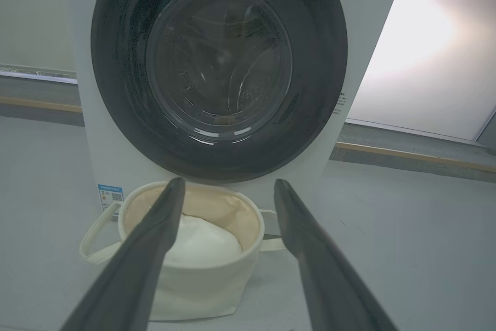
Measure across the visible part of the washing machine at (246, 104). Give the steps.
Physical span ≈ 59.0 cm
Edge pixels: (81, 104), (350, 104)
Span in the image = 350 - 81 = 269 px
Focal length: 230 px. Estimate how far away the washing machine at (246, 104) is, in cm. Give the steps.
Depth = focal length · physical span / span in the image = 230 · 59.0 / 269 = 50.4 cm
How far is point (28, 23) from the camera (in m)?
1.103
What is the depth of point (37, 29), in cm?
111.9
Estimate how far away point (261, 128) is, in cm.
52.0
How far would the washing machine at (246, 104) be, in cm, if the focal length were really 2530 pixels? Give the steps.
Depth = focal length · physical span / span in the image = 2530 · 59.0 / 269 = 554.9 cm
